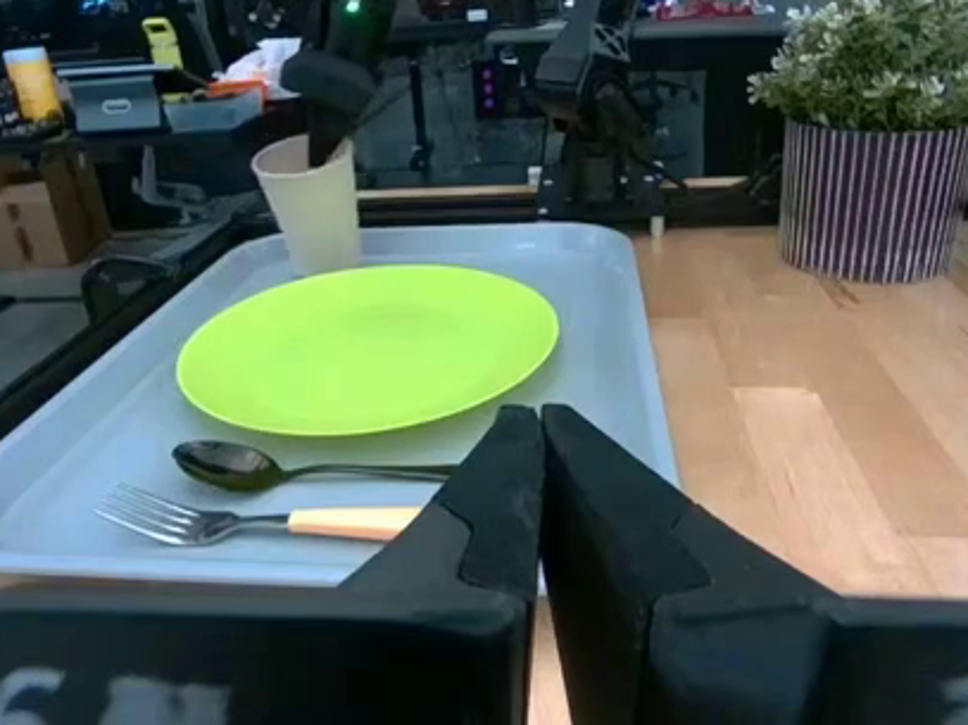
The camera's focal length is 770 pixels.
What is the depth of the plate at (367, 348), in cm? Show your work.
Physical span ≈ 24.3 cm
Opposite edges: (176, 377), (558, 323)
Apparent span = √((558 - 176)² + (377 - 323)²) = 386 px
Distance from the camera = focal length × physical span / apparent span = 770 × 24.3 / 386 = 48.5 cm
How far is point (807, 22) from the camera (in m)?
0.551
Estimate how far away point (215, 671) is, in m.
0.036
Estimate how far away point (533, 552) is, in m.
0.064
